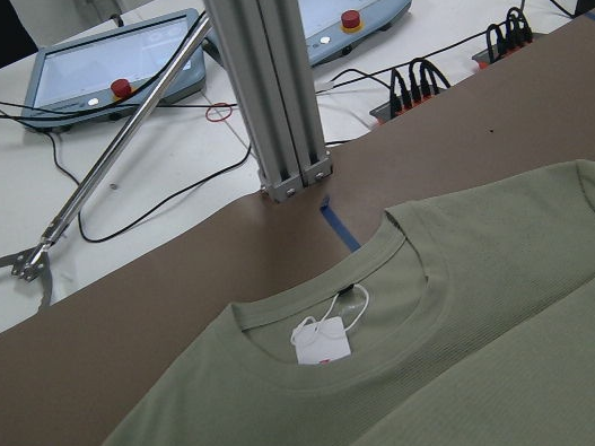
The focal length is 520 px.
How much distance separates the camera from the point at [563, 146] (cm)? 48.7
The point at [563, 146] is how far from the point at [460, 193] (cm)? 11.3
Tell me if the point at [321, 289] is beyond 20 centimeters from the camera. Yes
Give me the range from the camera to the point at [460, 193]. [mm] 473
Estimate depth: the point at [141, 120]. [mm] 722
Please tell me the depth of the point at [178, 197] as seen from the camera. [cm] 68.6
